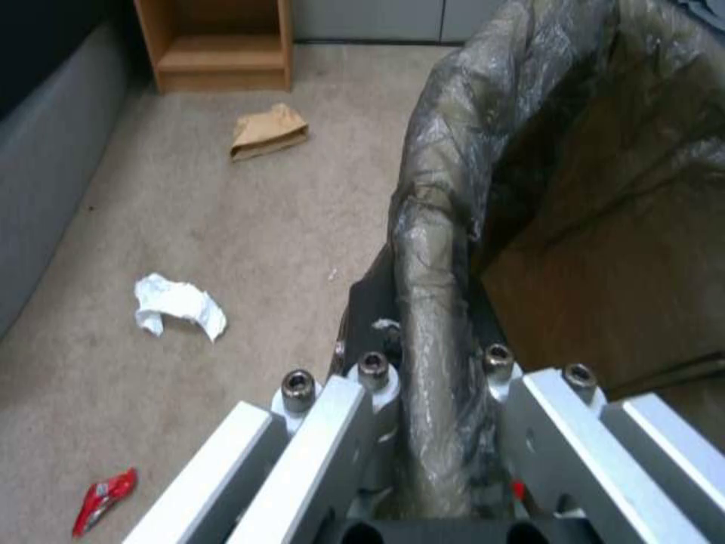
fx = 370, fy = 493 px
The real-world distance between the spot at (x=205, y=205) and the spot at (x=152, y=315) is approximately 25.3 centimeters.
The distance between the camera and the spot at (x=205, y=205) comes out to 81.5 centimeters.
The camera sees the spot at (x=316, y=109) at a depth of 106.5 centimeters.
The spot at (x=152, y=315) appears at a camera distance of 62.4 centimeters.
The range from the camera to the spot at (x=289, y=224) is 78.6 centimeters.
The depth of the spot at (x=347, y=35) exceeds that of the spot at (x=139, y=244) by 58.7 centimeters.
The spot at (x=47, y=244) lies at roughly 69.5 centimeters from the camera.
